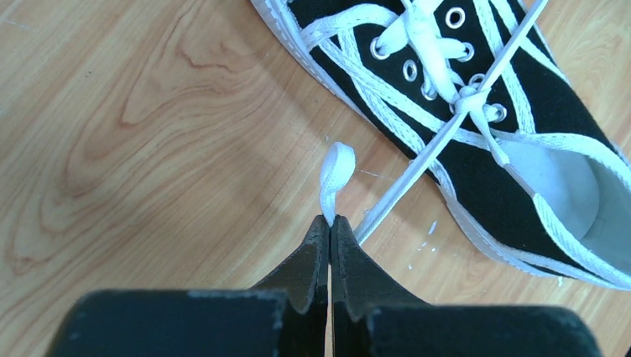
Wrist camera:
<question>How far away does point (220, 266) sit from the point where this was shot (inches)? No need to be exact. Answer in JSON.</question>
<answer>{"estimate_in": 7}</answer>
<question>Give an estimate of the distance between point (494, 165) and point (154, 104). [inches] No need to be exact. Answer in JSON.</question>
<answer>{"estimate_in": 6}</answer>
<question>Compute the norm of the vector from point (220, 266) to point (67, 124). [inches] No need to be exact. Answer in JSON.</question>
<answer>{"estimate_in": 4}</answer>
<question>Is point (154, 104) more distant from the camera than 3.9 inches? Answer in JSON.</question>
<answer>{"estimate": true}</answer>
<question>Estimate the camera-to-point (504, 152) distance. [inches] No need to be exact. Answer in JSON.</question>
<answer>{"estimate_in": 7}</answer>
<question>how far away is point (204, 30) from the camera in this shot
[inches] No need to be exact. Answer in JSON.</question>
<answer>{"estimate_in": 7}</answer>
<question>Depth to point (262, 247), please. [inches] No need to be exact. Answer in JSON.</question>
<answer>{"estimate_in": 7}</answer>
